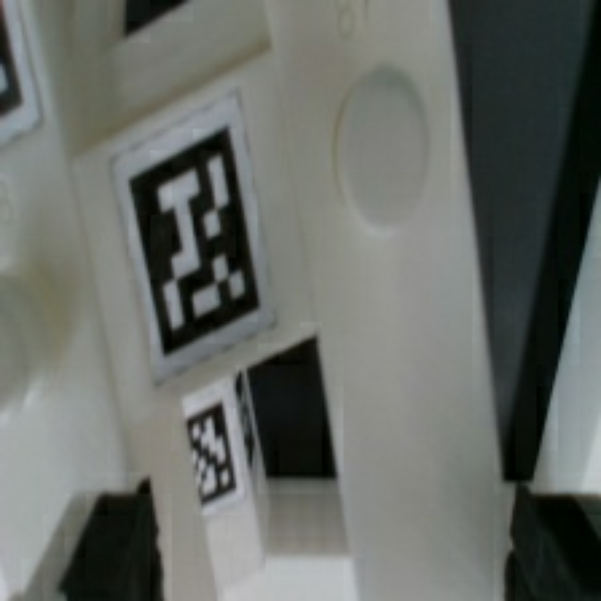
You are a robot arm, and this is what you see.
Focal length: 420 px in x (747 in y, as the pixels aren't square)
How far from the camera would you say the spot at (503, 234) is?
About 19.3 cm.
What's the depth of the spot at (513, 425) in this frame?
About 22.3 cm.
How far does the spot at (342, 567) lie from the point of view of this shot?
About 20.4 cm.
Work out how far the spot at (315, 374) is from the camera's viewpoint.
About 20.7 cm.
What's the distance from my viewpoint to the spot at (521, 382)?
About 21.6 cm.
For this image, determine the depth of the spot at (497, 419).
About 22.3 cm.
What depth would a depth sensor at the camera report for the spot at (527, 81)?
About 17.5 cm.
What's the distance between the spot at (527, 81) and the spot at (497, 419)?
About 9.9 cm.
